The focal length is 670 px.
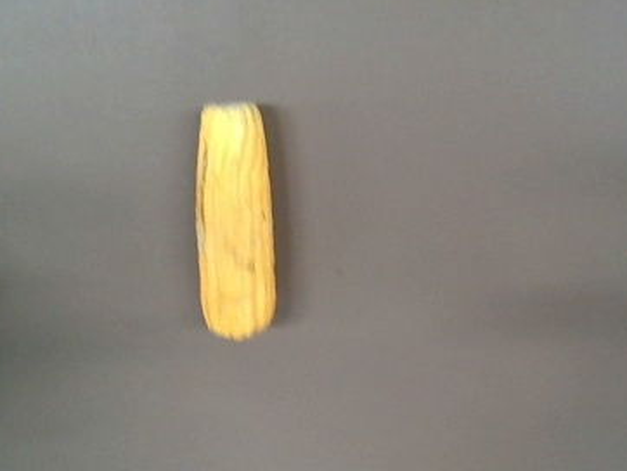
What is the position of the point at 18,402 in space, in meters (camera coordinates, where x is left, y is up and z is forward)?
(0.242, -0.137, 0.551)

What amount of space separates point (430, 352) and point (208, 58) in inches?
10.15

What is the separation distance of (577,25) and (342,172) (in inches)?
6.87

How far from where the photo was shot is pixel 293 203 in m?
0.47

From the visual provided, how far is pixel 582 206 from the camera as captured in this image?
1.465ft

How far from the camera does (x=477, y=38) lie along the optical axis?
42.7 cm

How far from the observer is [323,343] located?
0.50 meters

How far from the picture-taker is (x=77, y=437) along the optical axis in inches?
21.78

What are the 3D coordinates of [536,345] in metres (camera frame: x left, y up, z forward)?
(-0.163, -0.081, 0.478)

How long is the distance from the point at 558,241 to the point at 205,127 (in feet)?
0.82

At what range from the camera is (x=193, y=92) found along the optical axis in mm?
461

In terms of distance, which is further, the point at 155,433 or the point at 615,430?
the point at 155,433

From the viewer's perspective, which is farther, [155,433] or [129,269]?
[155,433]

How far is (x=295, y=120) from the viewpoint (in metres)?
0.46

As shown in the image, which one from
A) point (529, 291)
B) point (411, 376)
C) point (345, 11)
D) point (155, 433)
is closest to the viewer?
point (345, 11)

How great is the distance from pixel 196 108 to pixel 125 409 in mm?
249

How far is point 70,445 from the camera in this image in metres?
0.56

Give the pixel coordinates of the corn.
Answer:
(236, 222)
